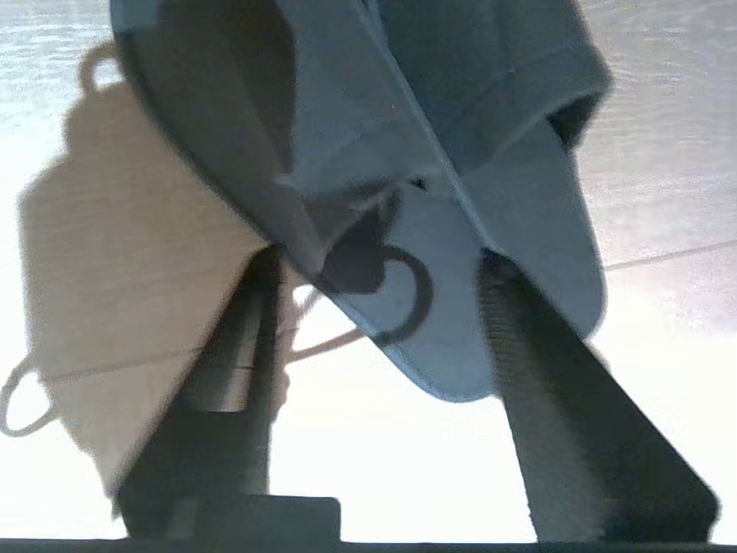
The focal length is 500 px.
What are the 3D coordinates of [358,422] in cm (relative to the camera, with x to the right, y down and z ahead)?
(-0.6, 8.4, 28.4)

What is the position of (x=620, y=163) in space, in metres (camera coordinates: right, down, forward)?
(0.161, -0.072, 0.323)

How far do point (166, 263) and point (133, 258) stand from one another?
0.049 feet

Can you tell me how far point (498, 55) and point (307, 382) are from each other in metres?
0.186

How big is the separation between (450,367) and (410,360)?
0.025 m

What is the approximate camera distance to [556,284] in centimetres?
30.0

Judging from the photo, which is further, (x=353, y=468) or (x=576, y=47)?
(x=353, y=468)

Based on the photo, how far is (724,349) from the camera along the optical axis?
0.389 m

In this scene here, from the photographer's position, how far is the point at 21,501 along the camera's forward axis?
225 mm

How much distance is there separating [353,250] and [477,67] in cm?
10.2

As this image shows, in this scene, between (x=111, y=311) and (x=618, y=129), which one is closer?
(x=111, y=311)

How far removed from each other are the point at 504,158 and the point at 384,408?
0.516 ft

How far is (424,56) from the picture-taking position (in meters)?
0.236

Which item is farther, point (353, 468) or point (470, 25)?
point (353, 468)

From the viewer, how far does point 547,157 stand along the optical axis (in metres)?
0.289

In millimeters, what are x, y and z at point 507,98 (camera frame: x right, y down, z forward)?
(61, -79, 222)

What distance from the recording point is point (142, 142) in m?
0.224

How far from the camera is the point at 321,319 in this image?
0.266 meters

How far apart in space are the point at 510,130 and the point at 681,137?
0.621 ft

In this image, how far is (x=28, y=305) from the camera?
0.215 metres

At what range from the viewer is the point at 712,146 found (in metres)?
0.349
